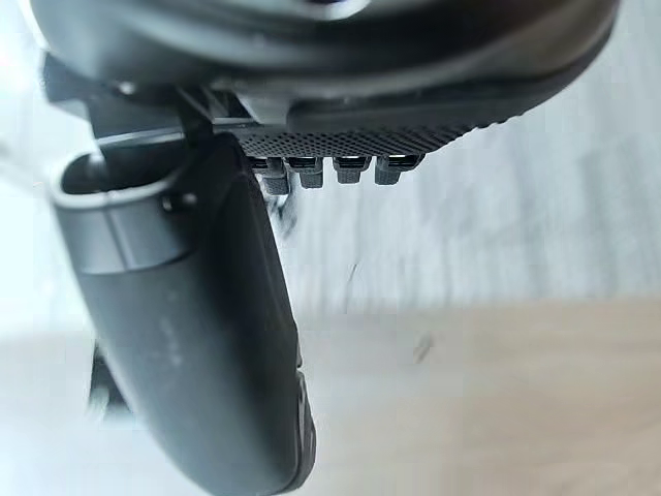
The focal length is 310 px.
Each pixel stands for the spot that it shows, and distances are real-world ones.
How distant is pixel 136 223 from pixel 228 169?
0.02 meters

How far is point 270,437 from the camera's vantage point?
72 millimetres

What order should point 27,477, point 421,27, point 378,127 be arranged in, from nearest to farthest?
point 421,27 → point 378,127 → point 27,477

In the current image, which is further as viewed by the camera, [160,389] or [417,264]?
[417,264]

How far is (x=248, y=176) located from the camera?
6.3cm

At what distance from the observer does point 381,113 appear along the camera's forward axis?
0.187 ft

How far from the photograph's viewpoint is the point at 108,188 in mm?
48

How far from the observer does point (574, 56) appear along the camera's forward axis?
5.3 centimetres

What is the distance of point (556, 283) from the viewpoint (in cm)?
25.4

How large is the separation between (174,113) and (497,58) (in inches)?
2.01

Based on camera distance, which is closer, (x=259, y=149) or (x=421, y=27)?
(x=421, y=27)

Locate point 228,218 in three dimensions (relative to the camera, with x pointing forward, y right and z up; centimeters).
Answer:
(5.6, -1.9, 0.6)

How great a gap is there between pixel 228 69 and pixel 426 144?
0.05 meters

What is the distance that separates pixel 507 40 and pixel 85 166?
6.7 centimetres

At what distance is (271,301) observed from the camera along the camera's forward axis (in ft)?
0.22

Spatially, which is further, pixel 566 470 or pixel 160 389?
pixel 566 470

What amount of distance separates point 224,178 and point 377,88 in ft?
0.10

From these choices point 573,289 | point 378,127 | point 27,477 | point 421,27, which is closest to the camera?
point 421,27

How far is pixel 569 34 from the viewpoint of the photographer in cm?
4.9

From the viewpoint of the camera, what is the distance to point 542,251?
26.3cm

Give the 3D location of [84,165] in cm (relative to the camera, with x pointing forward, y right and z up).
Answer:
(4.9, -4.0, 1.3)

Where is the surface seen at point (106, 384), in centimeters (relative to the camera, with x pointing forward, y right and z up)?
(16.6, -12.2, -7.2)

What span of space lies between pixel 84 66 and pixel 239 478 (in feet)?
0.28
